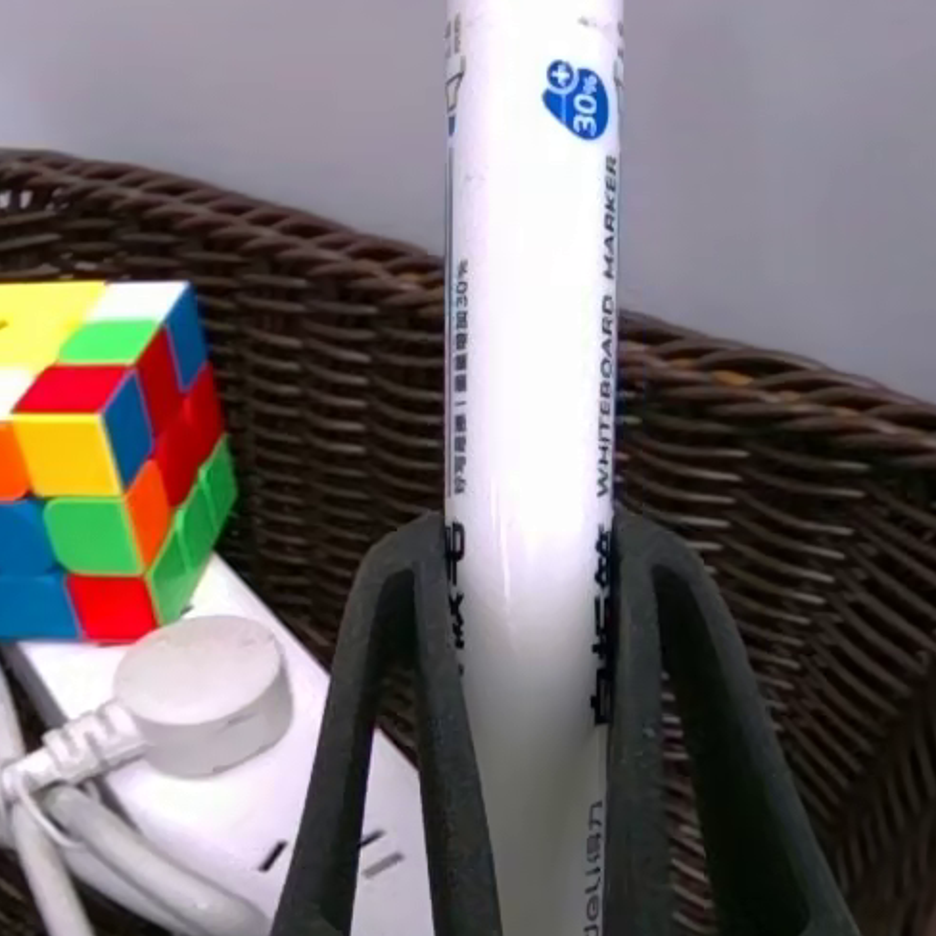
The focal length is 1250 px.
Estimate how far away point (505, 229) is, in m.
0.11
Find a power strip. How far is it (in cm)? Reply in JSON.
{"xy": [221, 821], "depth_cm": 21.9}
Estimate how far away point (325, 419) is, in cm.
29.2
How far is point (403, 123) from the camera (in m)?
0.26
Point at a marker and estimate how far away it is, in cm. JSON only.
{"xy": [562, 346], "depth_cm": 11.3}
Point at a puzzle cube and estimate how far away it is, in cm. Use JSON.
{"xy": [35, 428], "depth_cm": 22.7}
